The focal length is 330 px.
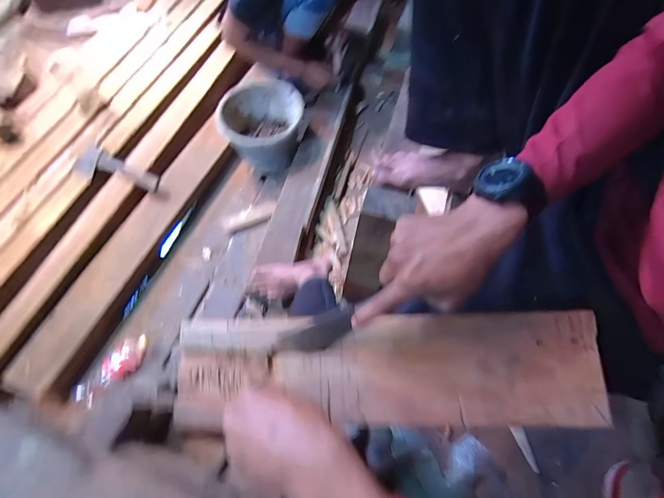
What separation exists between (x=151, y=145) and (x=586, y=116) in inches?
51.90

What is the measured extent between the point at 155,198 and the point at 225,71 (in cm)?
58.3

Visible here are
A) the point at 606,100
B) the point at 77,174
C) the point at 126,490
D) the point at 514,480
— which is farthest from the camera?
the point at 77,174

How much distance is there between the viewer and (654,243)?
30.7 cm

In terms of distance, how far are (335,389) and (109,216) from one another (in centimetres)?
98.3

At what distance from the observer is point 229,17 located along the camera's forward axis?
102.9cm

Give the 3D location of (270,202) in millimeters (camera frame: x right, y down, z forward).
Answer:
(-219, -165, 1169)

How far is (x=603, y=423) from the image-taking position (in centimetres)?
33.7

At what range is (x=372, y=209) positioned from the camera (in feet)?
1.85

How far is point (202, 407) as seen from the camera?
382 mm

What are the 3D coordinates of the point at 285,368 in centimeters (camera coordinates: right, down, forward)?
(-5.5, 14.0, 38.3)

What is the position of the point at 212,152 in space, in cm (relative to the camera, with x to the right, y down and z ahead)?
(-43.0, -34.7, 117.9)

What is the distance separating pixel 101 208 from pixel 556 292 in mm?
1171

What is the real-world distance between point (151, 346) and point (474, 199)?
0.92 meters

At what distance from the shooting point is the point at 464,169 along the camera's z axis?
0.55 m

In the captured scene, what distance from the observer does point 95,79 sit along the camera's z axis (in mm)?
1121

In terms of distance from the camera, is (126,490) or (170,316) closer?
(126,490)

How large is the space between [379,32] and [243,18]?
0.69 m

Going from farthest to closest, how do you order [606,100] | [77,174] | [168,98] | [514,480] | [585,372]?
[168,98]
[77,174]
[514,480]
[585,372]
[606,100]

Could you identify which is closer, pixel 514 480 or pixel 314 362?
pixel 314 362

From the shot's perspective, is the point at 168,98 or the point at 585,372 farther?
the point at 168,98

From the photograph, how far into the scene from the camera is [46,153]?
1.05m

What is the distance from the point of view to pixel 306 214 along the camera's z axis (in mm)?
1062
